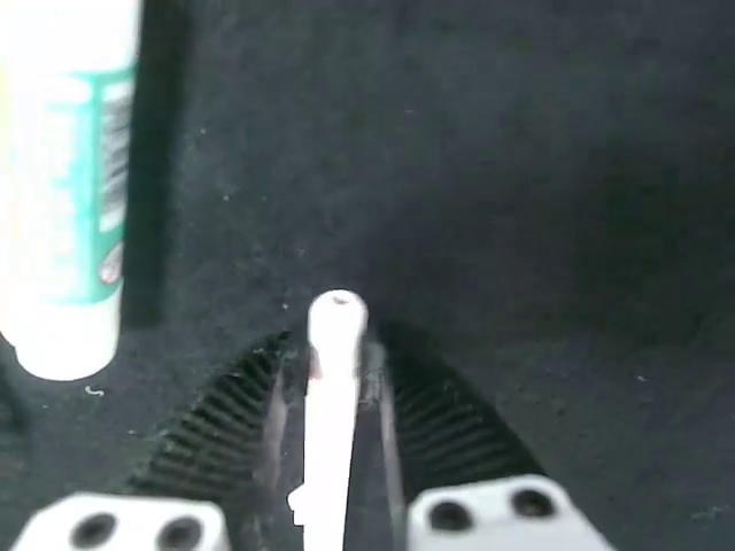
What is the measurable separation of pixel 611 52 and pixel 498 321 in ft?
0.191

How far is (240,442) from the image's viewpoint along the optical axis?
9.2 cm

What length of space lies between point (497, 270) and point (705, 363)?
54 millimetres

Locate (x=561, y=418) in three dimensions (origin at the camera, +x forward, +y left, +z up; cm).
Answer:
(13.2, -5.1, -3.8)

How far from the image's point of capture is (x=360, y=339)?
0.121m

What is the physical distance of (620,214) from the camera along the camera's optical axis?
0.334 feet

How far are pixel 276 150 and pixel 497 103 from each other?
1.66 inches

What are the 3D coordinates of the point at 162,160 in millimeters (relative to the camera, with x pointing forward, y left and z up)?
(105, 40, 22)

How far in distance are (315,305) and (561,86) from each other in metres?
0.067

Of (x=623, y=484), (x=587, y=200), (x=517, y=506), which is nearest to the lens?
(x=517, y=506)

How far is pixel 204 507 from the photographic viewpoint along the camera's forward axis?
0.249 feet

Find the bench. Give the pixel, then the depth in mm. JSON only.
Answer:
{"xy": [516, 171], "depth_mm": 99}

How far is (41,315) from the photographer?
10.3 cm

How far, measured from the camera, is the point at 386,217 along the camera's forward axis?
10.7 centimetres

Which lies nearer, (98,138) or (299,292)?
(98,138)

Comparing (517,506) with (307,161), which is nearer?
(517,506)

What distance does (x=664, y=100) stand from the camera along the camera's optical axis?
90 millimetres

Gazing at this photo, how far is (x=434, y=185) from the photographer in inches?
4.02
